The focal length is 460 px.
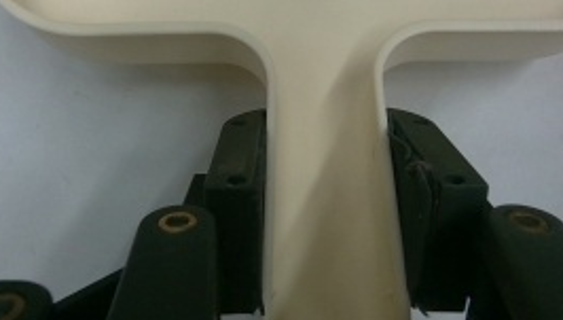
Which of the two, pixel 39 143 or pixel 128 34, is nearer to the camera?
pixel 128 34

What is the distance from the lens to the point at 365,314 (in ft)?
0.281

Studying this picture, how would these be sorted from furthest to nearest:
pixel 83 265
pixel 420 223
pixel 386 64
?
pixel 83 265 → pixel 386 64 → pixel 420 223

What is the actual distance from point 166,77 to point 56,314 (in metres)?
0.091

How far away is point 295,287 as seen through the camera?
89 millimetres

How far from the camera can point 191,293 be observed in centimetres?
5.7

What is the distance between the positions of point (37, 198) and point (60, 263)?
0.069 feet

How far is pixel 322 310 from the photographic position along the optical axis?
0.284 ft

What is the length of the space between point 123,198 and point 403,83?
0.294 ft

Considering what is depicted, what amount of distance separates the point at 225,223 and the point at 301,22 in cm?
6.0

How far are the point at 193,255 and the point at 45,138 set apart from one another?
0.325ft

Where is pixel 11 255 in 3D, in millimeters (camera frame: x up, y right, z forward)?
(-28, -79, 135)

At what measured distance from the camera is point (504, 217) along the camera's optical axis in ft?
0.231

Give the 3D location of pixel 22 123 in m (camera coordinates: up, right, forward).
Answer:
(0.011, -0.080, 0.141)

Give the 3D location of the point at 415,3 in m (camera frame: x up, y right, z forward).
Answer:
(0.040, 0.034, 0.114)

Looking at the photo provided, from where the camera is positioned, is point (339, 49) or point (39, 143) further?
point (39, 143)

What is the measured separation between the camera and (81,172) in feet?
0.453

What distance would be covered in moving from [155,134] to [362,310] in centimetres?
8.3

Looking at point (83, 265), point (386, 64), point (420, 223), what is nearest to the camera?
point (420, 223)

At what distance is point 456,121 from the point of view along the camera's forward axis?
136mm

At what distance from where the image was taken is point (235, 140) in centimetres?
8.7

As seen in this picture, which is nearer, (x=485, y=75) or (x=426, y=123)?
(x=426, y=123)

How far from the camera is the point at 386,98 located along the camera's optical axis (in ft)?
0.435
